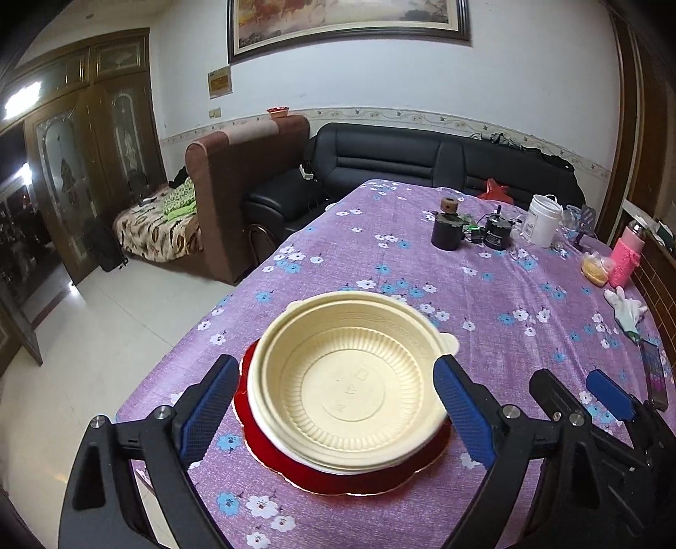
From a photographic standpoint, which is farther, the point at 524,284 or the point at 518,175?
the point at 518,175

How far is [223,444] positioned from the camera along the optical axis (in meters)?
0.20

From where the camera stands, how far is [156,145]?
220.6cm

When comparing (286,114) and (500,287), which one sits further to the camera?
(286,114)

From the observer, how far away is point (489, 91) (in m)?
1.09

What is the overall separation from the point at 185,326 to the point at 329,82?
1.89 meters

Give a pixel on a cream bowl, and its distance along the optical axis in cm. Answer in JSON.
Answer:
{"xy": [350, 379], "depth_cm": 21.3}

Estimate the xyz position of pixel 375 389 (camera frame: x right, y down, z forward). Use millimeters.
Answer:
(33, 89, 205)

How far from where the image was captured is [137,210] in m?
1.81

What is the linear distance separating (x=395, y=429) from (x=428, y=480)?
2.94 inches

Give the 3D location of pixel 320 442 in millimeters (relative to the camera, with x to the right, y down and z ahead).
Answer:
(-12, 117, 167)

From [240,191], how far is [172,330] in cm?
88.8

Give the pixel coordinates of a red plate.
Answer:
(359, 476)

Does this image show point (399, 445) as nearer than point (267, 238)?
Yes

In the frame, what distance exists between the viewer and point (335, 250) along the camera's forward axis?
0.45 metres

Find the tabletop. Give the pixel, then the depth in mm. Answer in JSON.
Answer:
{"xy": [486, 295], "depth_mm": 361}

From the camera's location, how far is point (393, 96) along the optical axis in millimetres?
1390

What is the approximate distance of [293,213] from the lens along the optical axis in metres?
1.34

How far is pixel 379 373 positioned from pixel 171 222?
1811mm

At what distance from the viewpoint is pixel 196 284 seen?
1.59 metres
